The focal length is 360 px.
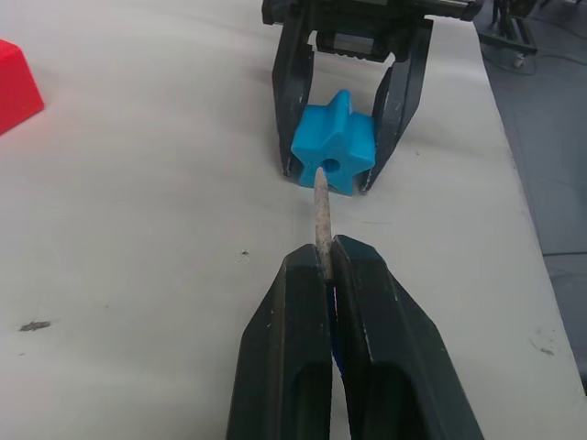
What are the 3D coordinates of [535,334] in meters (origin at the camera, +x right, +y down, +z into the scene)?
(0.086, 0.041, 0.127)

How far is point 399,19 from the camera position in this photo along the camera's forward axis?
0.161 m

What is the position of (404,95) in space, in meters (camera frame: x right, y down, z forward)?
(0.048, -0.054, 0.156)

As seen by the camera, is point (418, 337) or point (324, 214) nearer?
point (418, 337)

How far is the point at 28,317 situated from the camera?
112mm

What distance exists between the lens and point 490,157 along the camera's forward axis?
0.623ft

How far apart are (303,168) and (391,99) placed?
48 millimetres

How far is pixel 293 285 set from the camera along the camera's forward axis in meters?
0.070

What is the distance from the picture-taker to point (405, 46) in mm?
162

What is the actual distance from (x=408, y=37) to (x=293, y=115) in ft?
0.210

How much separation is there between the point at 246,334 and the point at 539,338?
0.378 ft

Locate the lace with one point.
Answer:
(322,206)

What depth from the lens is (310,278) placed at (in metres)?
0.072

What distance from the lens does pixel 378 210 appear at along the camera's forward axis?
15.9 cm

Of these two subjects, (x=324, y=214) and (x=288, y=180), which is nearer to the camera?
(x=324, y=214)

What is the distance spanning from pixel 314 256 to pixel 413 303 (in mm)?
24

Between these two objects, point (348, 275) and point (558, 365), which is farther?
point (558, 365)

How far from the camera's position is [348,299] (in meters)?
0.069
